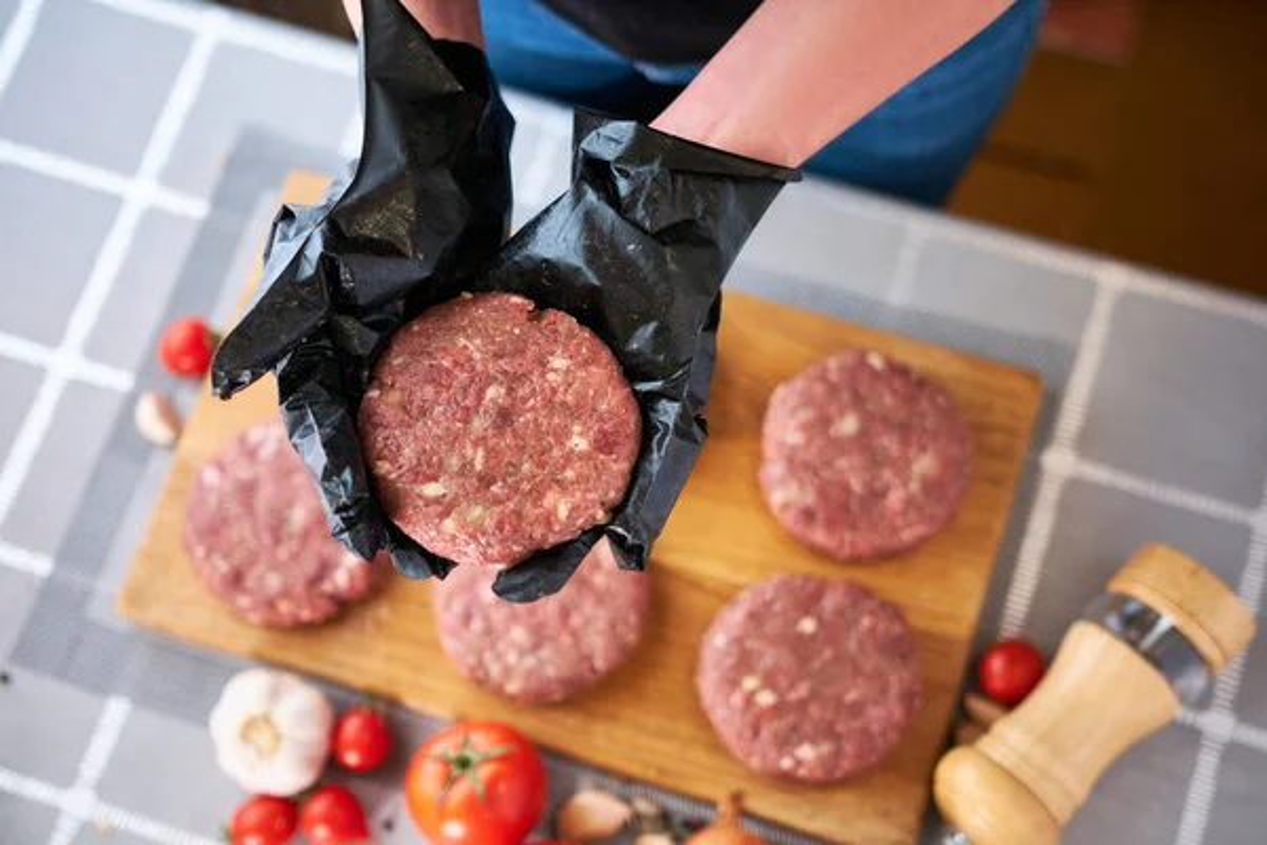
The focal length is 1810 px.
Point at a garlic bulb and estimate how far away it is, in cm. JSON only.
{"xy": [271, 731], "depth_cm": 78.1}
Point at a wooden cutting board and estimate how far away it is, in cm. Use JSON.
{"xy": [683, 586], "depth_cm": 81.9}
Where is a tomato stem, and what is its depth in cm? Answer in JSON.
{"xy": [467, 765], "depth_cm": 75.6}
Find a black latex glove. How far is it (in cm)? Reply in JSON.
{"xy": [636, 301], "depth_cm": 65.1}
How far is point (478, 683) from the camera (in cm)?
79.6
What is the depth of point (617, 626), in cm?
79.2
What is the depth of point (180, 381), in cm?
85.6
